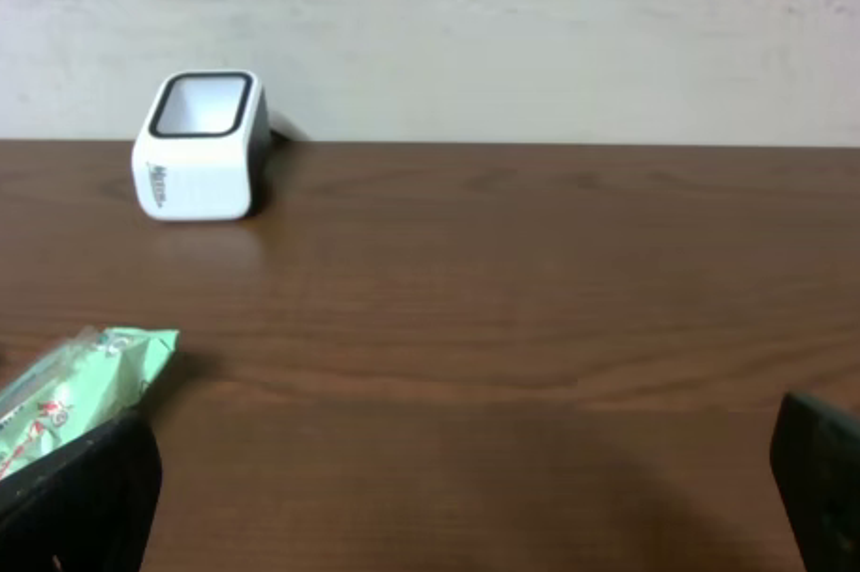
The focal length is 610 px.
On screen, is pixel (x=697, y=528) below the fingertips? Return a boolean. true
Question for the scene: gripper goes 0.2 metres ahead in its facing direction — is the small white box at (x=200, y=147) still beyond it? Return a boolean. true
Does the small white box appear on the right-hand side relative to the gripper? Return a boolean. false
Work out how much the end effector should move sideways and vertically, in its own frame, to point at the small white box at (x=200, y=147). 0.190 metres to the left, then 0.057 metres down
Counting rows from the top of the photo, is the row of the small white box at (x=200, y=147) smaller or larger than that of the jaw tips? smaller
